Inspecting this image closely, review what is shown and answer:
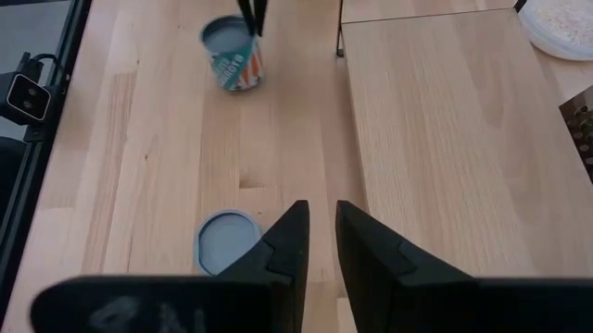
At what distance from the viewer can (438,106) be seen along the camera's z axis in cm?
28.4

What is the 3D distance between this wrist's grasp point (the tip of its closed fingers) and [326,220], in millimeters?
188

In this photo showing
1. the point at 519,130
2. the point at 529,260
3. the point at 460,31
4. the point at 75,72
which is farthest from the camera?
the point at 75,72

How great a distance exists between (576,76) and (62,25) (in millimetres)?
669

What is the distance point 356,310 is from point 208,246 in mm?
223

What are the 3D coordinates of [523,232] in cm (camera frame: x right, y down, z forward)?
(17.7, 5.2, 23.2)

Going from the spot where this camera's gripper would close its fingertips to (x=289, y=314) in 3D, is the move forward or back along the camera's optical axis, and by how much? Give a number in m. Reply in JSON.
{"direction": "back", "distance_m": 0.059}

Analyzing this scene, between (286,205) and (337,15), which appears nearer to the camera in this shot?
(286,205)

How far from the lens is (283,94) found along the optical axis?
1.191ft

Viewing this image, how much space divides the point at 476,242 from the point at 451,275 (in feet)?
0.681

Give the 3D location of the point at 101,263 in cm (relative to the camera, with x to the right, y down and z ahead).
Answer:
(-19.7, 9.8, 30.3)

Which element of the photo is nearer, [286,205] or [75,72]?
[286,205]

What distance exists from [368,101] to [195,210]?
0.210 meters

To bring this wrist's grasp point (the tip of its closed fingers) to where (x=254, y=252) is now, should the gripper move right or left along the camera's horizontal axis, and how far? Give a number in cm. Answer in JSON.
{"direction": "left", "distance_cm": 2.0}

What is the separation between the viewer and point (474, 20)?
12.92 inches

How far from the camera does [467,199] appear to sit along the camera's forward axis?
244mm

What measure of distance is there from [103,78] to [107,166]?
13.3 centimetres

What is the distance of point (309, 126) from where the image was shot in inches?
13.50

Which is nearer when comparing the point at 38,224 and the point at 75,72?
the point at 38,224

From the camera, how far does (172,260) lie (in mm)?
300

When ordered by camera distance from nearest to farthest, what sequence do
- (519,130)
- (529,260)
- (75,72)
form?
(529,260)
(519,130)
(75,72)

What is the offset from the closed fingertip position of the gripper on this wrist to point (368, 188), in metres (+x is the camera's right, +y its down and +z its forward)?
(0.052, 0.000, 0.147)

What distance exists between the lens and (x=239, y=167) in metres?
0.330

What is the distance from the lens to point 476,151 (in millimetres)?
263

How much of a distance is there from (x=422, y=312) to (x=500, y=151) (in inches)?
10.59

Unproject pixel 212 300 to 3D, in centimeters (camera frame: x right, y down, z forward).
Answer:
(-0.9, 1.5, 3.4)

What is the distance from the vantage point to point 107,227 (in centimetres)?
31.6
